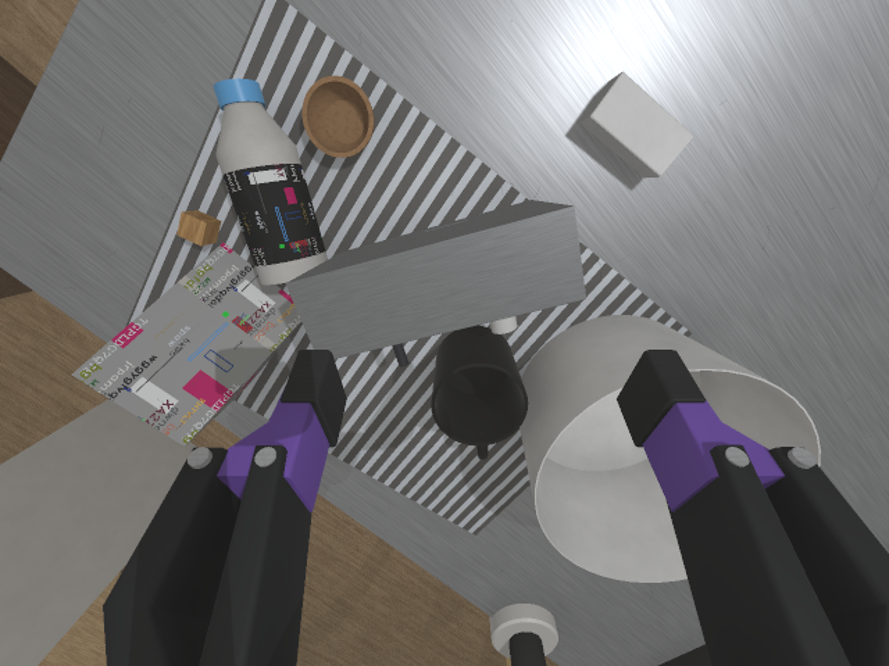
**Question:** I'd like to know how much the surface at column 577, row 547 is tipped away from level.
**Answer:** Roughly 88°

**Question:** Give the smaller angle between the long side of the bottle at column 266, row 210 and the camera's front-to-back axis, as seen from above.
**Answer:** Roughly 13°

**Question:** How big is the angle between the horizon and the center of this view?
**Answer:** Roughly 68°

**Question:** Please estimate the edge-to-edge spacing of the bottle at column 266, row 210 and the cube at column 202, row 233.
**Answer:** Roughly 4 cm

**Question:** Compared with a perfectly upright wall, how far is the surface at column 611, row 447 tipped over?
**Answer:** Roughly 90°

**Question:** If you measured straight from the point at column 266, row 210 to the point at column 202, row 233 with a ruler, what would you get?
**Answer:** Roughly 8 cm

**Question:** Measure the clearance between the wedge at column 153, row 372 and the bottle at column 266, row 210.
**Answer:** Roughly 2 cm

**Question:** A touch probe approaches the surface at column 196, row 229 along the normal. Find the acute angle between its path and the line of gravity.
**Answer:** Roughly 1°

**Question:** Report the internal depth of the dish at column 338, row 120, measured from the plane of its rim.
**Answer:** Roughly 2 cm

